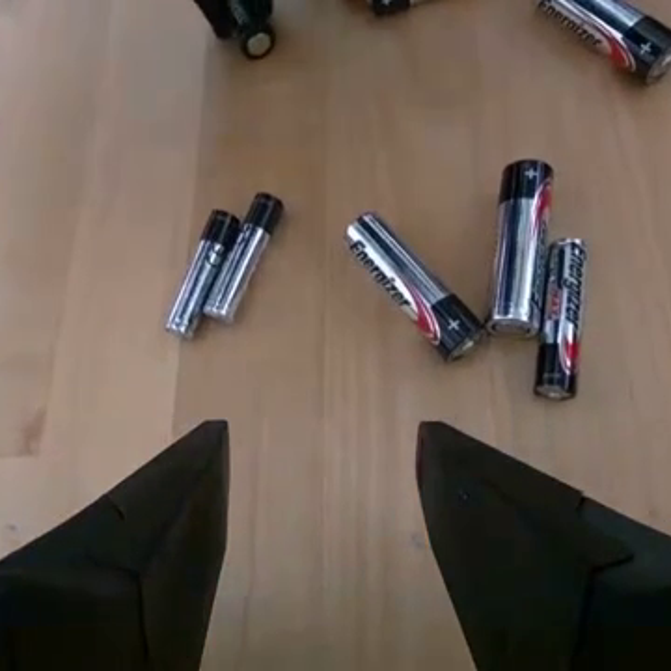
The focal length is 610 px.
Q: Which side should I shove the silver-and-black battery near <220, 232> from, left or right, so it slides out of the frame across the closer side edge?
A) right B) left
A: A
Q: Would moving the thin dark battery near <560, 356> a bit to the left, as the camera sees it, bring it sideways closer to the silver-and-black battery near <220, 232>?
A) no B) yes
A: B
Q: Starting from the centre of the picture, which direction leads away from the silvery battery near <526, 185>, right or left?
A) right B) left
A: B
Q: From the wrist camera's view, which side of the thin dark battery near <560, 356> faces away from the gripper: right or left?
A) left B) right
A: B
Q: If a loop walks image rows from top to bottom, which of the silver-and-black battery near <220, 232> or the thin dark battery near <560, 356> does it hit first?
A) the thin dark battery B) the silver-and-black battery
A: B
